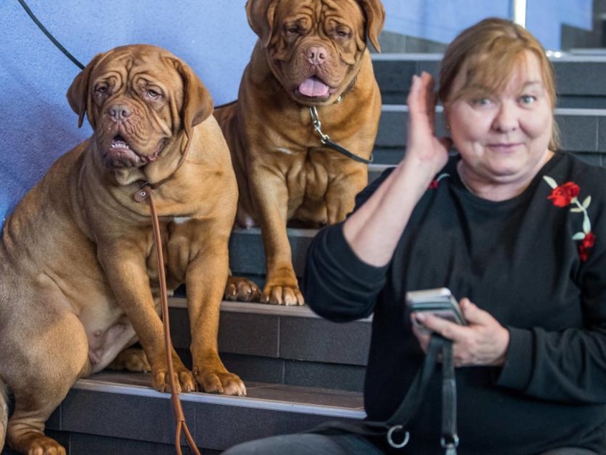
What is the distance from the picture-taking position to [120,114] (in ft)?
8.77

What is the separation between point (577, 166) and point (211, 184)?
1372 millimetres

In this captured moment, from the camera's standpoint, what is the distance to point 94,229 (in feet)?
9.54

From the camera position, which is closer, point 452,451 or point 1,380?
point 452,451

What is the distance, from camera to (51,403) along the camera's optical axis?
113 inches

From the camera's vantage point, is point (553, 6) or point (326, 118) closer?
point (326, 118)

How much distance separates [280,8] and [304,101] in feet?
1.01

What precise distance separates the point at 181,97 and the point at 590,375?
5.04ft

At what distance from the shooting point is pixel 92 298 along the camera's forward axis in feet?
10.0

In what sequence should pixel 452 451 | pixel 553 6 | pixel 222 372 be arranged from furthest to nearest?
1. pixel 553 6
2. pixel 222 372
3. pixel 452 451

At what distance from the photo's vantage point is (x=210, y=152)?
297 centimetres

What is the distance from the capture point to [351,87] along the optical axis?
3.28 meters

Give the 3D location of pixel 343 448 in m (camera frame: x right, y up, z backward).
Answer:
(0.07, -0.40, -1.81)

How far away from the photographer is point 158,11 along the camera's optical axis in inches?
150

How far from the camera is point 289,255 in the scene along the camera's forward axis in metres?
3.27

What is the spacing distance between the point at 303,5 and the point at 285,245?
77 centimetres

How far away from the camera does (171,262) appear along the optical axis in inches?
119

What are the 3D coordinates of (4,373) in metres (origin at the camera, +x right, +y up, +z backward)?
(-0.87, -0.42, -2.90)

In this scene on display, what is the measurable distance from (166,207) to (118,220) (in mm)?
142

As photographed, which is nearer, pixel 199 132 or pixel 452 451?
pixel 452 451

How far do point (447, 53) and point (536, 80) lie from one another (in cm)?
17

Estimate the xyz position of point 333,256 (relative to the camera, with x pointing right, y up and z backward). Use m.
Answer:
(0.05, -0.05, -1.81)

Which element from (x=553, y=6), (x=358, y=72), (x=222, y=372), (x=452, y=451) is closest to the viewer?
(x=452, y=451)
